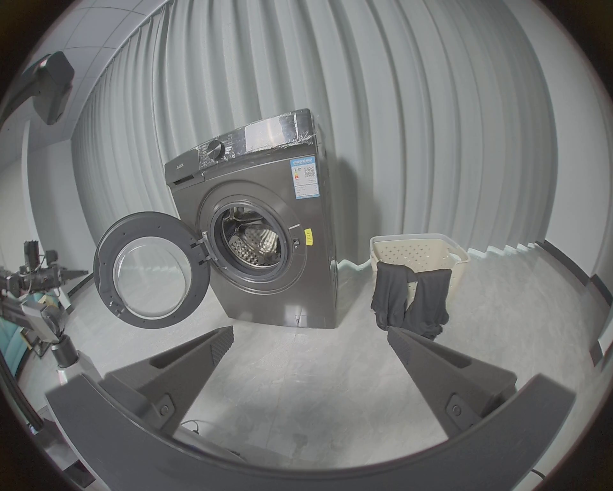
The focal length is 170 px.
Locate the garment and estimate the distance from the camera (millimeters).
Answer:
[409, 301], 532 millimeters

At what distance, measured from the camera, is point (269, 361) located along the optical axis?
0.615 metres

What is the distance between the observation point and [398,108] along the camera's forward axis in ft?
2.151

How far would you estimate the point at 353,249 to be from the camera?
109.2 cm

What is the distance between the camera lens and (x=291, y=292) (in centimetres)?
63.9

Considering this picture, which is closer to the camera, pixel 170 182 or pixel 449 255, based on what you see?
pixel 170 182

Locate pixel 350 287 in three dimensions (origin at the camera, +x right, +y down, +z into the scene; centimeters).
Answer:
(26.0, 25.6, 96.4)

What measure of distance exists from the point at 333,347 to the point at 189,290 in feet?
2.118

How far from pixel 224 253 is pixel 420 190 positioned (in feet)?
3.630

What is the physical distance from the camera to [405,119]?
0.710 meters

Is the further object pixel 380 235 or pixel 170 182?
pixel 380 235

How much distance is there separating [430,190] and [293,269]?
93.3cm

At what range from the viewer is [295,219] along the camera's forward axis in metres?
0.502

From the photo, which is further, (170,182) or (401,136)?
(401,136)

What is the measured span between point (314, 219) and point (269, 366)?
619 millimetres

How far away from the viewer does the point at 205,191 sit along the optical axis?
506 millimetres

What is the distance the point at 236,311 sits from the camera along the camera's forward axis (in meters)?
0.789

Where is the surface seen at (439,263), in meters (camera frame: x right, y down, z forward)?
(0.641, 0.092, 0.669)
